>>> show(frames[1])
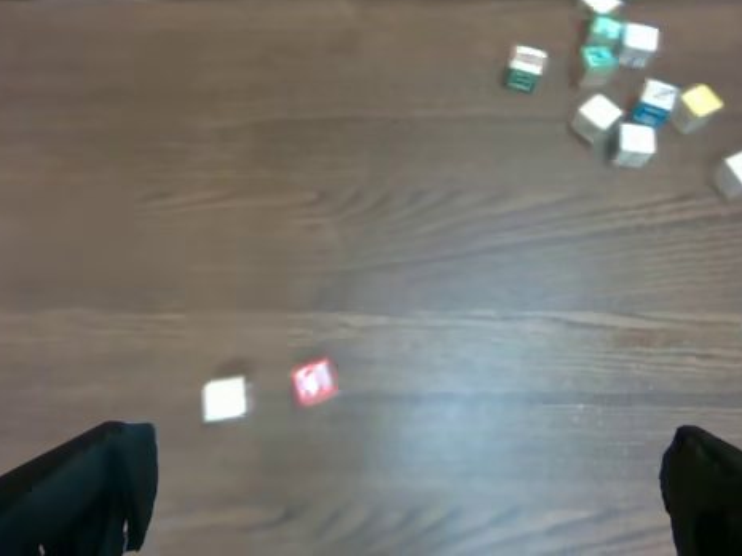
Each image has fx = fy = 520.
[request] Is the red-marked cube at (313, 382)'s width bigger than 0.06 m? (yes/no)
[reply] no
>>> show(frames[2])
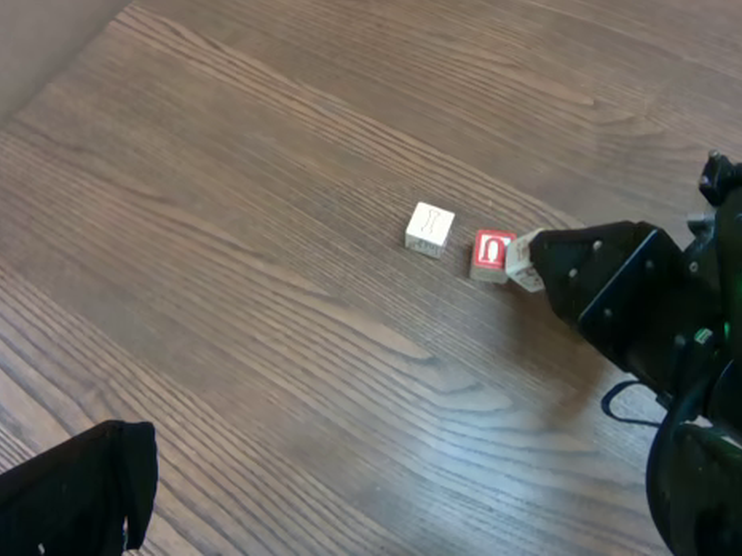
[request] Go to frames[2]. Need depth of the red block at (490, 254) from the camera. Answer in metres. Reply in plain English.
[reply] Close to 0.39 m.
